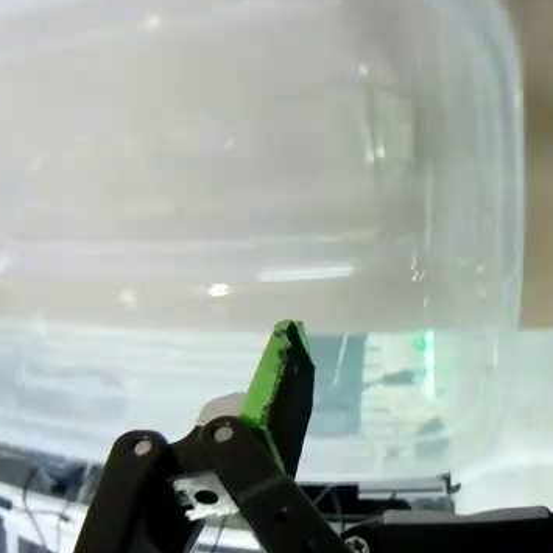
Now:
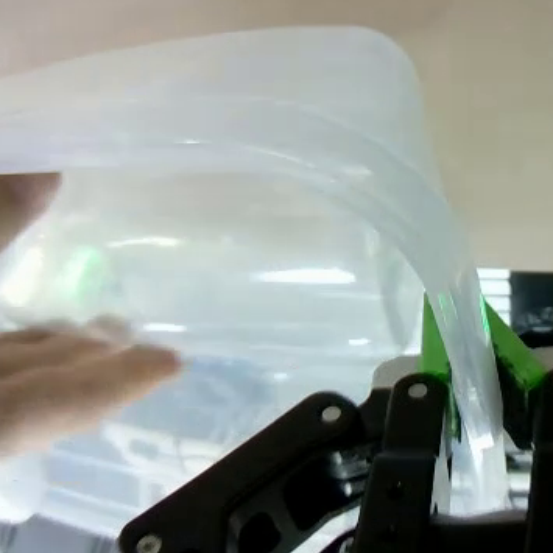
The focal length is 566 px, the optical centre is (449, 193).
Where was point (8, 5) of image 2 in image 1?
out of view
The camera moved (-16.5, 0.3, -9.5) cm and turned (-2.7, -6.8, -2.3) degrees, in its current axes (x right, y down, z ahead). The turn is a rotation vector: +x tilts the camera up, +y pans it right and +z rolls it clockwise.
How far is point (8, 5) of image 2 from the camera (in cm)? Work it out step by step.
Same point in image 1: out of view, so can't triangulate
Estimated depth ≈ 29.0 cm
